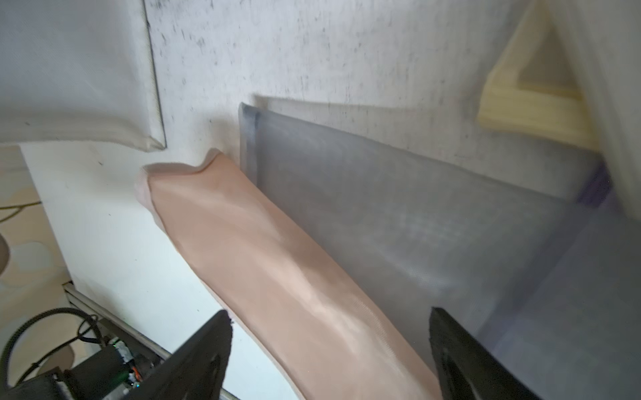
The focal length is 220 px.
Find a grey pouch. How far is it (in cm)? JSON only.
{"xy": [399, 214], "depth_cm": 11.8}
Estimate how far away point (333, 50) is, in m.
0.114
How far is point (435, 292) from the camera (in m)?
0.119
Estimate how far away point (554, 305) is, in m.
0.097
